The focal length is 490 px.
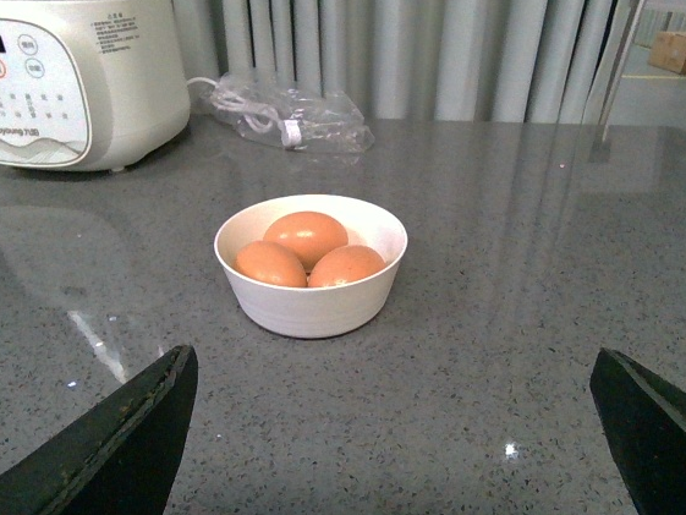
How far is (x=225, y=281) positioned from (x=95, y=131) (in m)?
0.235

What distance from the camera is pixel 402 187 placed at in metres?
0.498

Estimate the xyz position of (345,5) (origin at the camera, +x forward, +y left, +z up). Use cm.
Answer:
(64.9, -0.3, 34.0)

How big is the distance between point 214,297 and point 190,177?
0.227 metres

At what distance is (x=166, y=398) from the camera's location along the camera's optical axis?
86 millimetres

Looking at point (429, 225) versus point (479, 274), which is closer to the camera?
point (479, 274)

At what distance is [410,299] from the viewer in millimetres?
329

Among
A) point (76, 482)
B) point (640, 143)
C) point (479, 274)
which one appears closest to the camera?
point (76, 482)

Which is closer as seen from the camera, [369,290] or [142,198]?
[369,290]

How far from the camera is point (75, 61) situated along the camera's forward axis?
1.390 feet

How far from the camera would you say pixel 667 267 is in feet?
1.196

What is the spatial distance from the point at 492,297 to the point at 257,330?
0.520 feet

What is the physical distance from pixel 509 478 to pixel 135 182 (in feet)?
1.444

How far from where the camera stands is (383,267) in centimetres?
29.3

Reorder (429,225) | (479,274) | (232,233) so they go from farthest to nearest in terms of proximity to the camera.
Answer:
(429,225) → (479,274) → (232,233)

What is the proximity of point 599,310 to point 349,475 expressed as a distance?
20.6 cm

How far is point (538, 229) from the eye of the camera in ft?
1.367

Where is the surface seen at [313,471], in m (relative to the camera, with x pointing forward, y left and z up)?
(0.218, 0.013, -0.096)

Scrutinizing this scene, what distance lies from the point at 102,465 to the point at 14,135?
503 mm

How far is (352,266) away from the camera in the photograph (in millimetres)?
281

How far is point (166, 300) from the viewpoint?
0.328 metres

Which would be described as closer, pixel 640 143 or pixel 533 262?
pixel 533 262

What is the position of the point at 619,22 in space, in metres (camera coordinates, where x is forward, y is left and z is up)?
(0.630, -0.364, 0.310)
